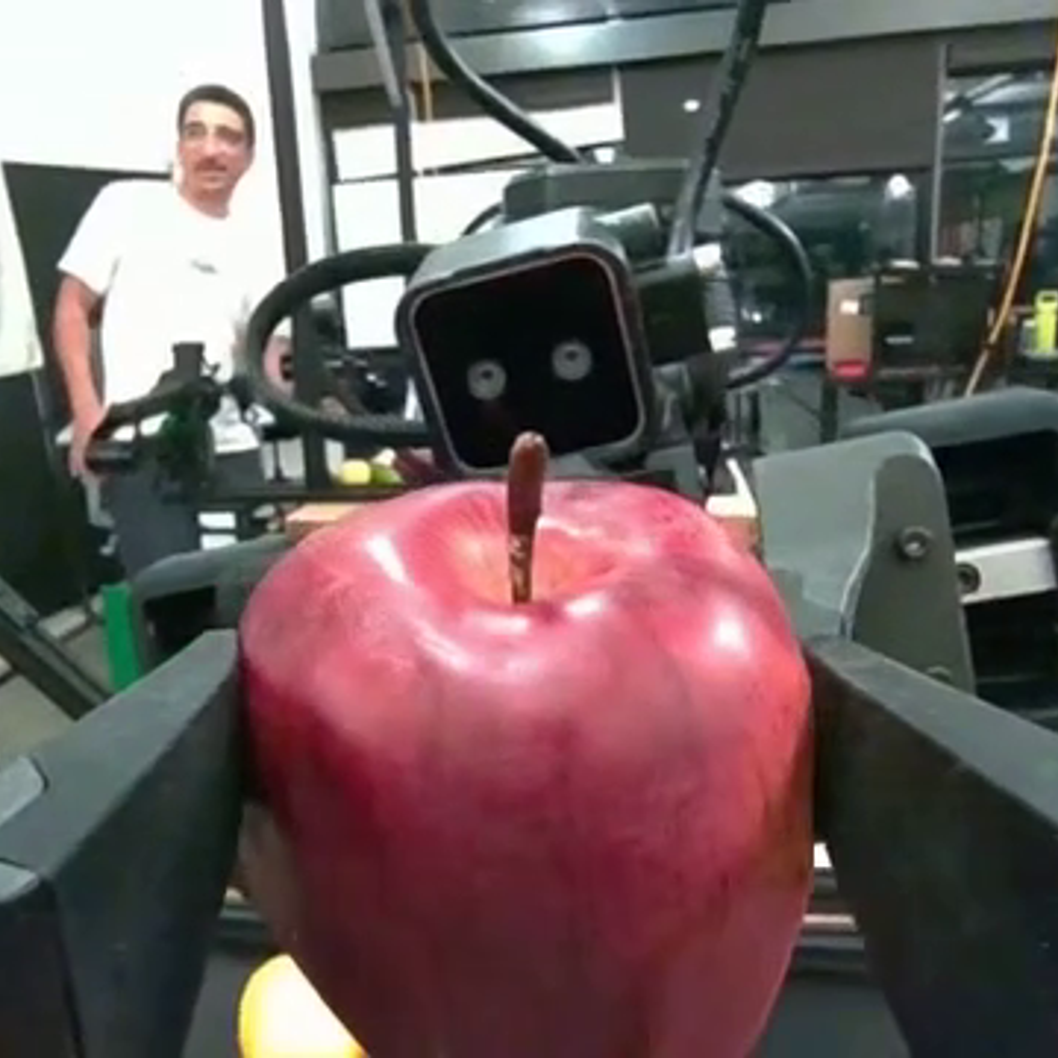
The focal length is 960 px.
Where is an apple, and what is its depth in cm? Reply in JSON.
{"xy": [530, 839], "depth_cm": 8.3}
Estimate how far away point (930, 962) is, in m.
0.08
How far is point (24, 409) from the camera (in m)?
3.42
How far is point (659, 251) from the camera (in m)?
0.19
